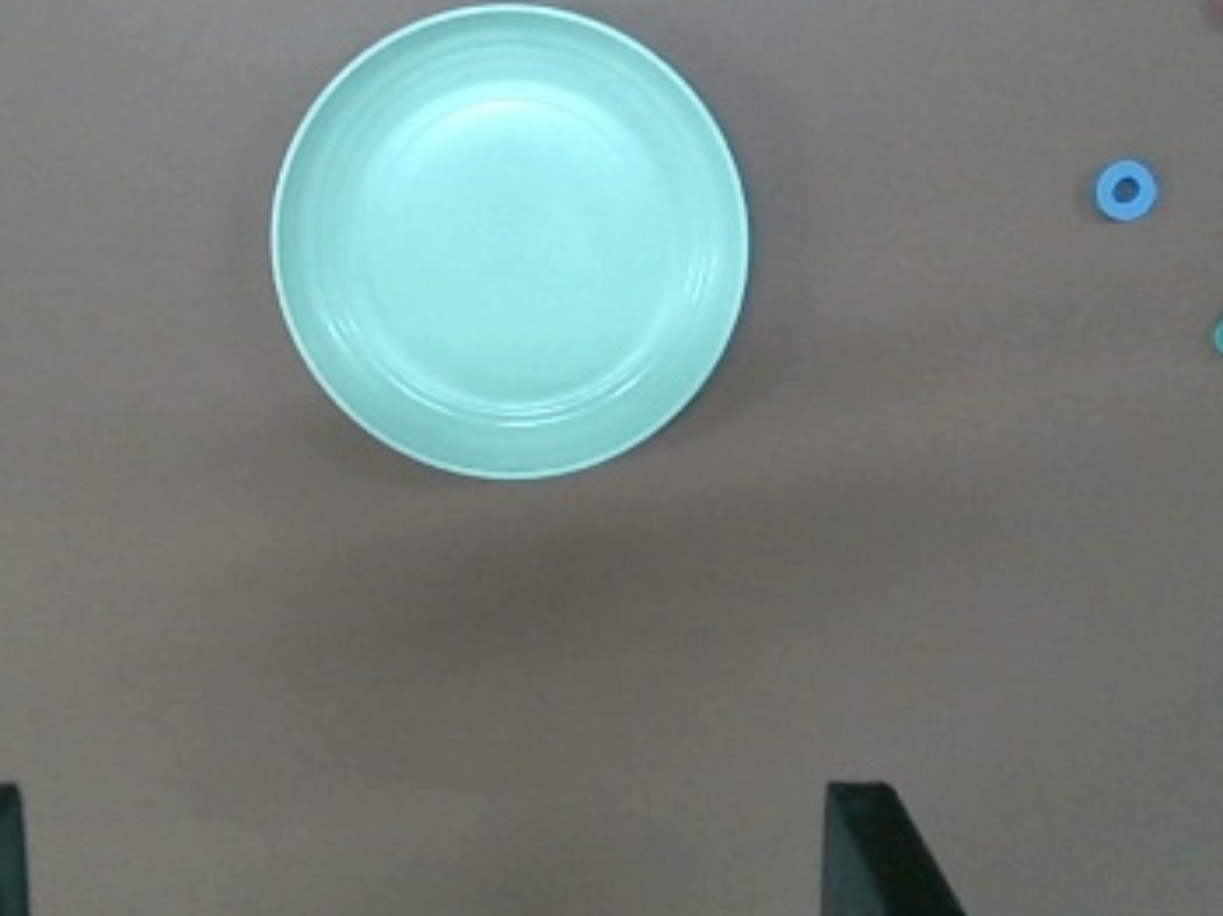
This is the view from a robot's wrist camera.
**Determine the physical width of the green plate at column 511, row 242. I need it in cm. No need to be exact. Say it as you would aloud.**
twenty centimetres

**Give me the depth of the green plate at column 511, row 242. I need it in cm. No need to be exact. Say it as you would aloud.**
fifty-eight centimetres

